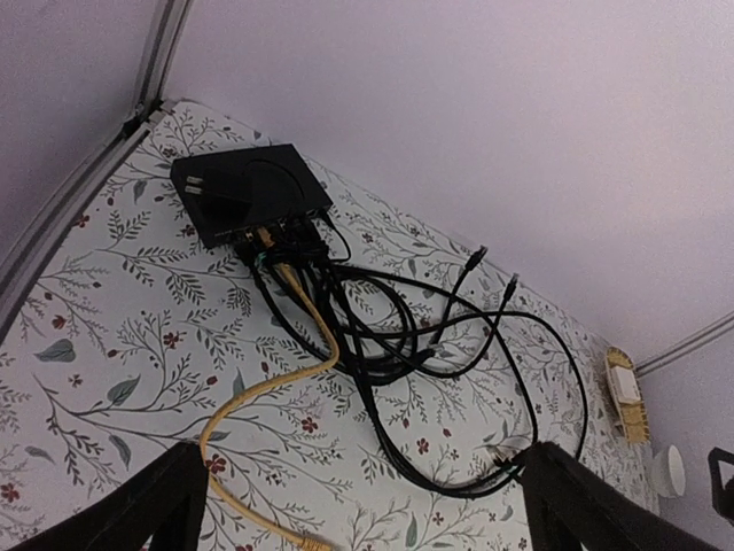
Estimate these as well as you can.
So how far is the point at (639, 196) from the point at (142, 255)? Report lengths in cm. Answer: Roughly 63.8 centimeters in a straight line.
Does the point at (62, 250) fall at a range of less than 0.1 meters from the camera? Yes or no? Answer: no
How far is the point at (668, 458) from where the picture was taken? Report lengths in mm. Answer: 578 millimeters, roughly.
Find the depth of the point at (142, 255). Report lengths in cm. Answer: The camera is 31.3 centimeters from the point at (142, 255).
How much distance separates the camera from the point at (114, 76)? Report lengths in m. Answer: Somewhere near 0.326 meters.
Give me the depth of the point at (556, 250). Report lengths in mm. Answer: Depth: 586 millimeters.
